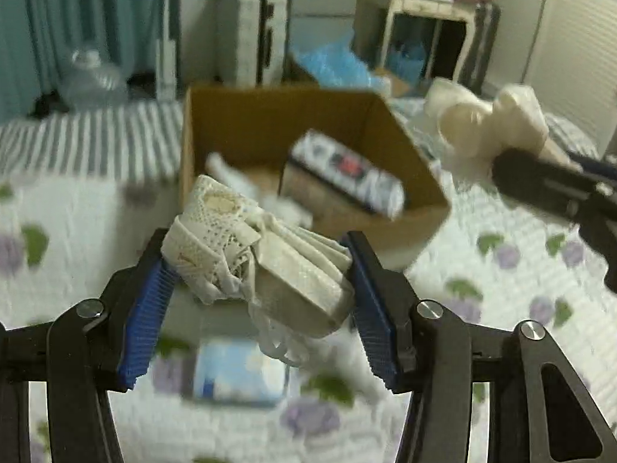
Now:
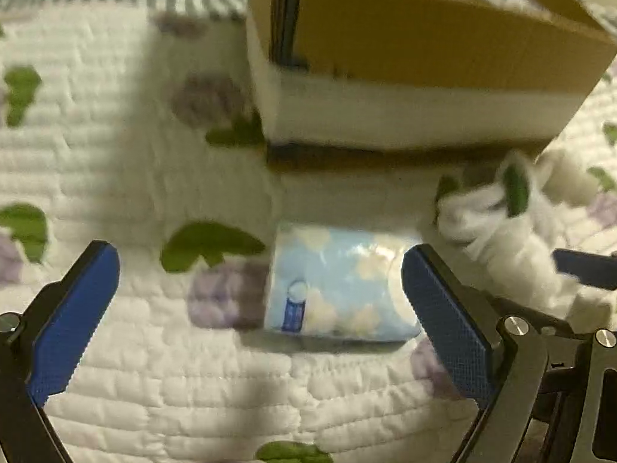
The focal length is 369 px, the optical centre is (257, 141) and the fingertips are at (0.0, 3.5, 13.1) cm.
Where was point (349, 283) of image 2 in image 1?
[240, 372]
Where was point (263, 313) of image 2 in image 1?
[193, 386]
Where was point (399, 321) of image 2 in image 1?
[269, 394]
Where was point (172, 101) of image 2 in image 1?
[137, 253]
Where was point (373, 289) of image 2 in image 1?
[254, 376]
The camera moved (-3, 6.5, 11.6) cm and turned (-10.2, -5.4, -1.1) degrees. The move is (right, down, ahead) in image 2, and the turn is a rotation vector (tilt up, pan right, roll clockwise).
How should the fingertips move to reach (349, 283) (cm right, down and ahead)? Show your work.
In image 1: (240, 372)
Lens distortion: too large to triangulate
Estimated depth ≈ 13.9 cm
Right of the camera ≈ 3.7 cm
Down from the camera ≈ 5.8 cm
Offset = (right, down, depth) - fingertips = (3.7, 5.8, 13.9) - (0.0, 3.5, 13.1) = (3.7, 2.3, 0.8) cm
Between the fingers? no
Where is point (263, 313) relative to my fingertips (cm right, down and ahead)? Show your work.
In image 1: (193, 386)
Lens distortion: too large to triangulate
Estimated depth ≈ 14.5 cm
Right of the camera ≈ 0.3 cm
Down from the camera ≈ 7.3 cm
Offset = (right, down, depth) - fingertips = (0.3, 7.3, 14.5) - (0.0, 3.5, 13.1) = (0.3, 3.8, 1.4) cm
Between the fingers? no
